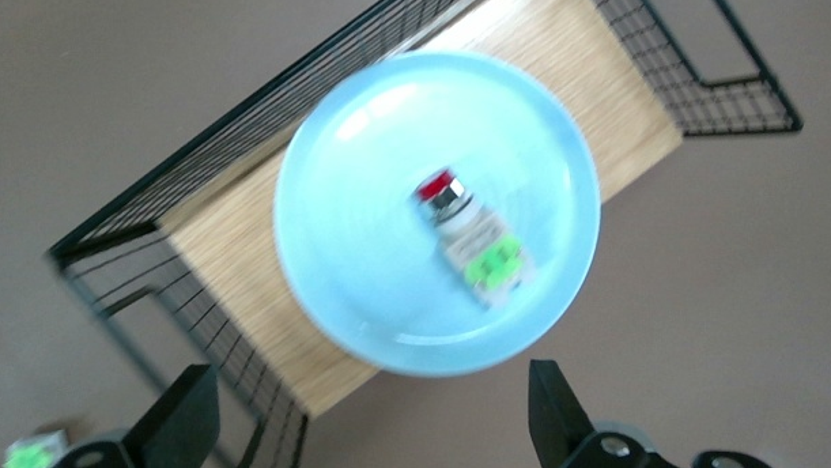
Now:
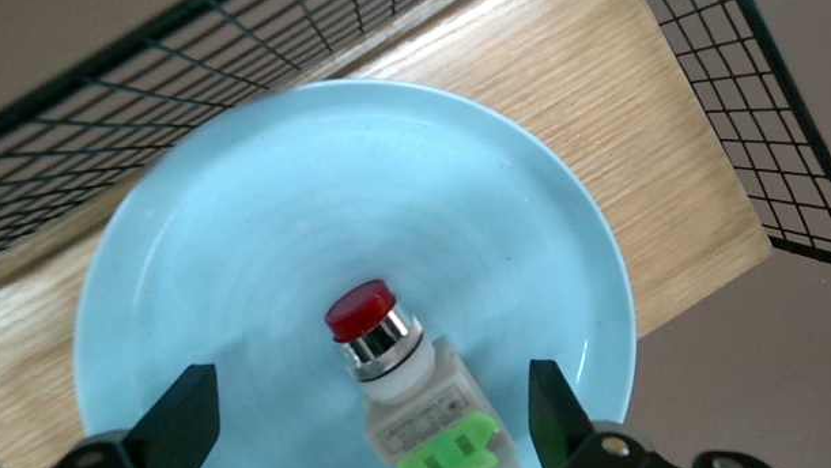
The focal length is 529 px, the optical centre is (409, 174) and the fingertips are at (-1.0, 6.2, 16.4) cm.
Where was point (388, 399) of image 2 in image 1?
[455, 231]
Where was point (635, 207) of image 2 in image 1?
[594, 117]
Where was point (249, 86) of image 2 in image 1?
[359, 62]
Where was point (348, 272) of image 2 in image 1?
[425, 168]
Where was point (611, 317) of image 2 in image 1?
[583, 183]
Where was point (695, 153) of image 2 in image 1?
[627, 82]
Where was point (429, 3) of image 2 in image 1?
[456, 5]
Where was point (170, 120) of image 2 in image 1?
[322, 82]
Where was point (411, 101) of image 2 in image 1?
[454, 62]
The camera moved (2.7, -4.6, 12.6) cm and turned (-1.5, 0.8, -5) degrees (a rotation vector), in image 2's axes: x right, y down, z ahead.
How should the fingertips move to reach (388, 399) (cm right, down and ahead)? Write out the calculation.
Same point in image 1: (455, 231)
Lens distortion: small
With the camera's turn undone = (455, 231) rotated by (1.5, -0.8, 5) degrees = (443, 220)
Disparity in y = 220 - 399 = -179 px
Pixels from centre = 220 - 174 = 46 px
Depth = (focal length × move down - pixels from centre × move ahead) / disparity = (529 × (-4.6) - 46 × 12.6) / (-179) = (-2433.4 - 579.6) / (-179) = -3013 / (-179) = 16.8 cm
Right of the camera = (x - centre x) × depth / focal length = (388 - 409) × 16.8 / 529 = -0.7 cm
Down from the camera = (y - centre y) × depth / focal length = (399 - 174) × 16.8 / 529 = 7.1 cm
From the fingertips = (right, down, depth) - fingertips = (-0.7, 7.1, 16.8) - (-1.0, 6.2, 16.4) = (0.3, 0.9, 0.4) cm
Between the fingers? maybe
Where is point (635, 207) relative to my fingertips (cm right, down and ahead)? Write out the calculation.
Same point in image 1: (594, 117)
Lens distortion: small
With the camera's turn undone = (594, 117) rotated by (1.5, -0.8, 5) degrees = (591, 119)
Disparity in y = 119 - 207 = -88 px
Pixels from centre = 119 - 174 = -55 px
Depth = (focal length × move down - pixels from centre × move ahead) / disparity = (529 × (-4.6) - (-55) × 12.6) / (-88) = (-2433.4 - (-693)) / (-88) = -1740.4 / (-88) = 19.8 cm
Right of the camera = (x - centre x) × depth / focal length = (635 - 409) × 19.8 / 529 = 8.5 cm
Down from the camera = (y - centre y) × depth / focal length = (207 - 174) × 19.8 / 529 = 1.2 cm
From the fingertips = (right, down, depth) - fingertips = (8.5, 1.2, 19.8) - (-1.0, 6.2, 16.4) = (9.5, -5.0, 3.4) cm
Between the fingers? no
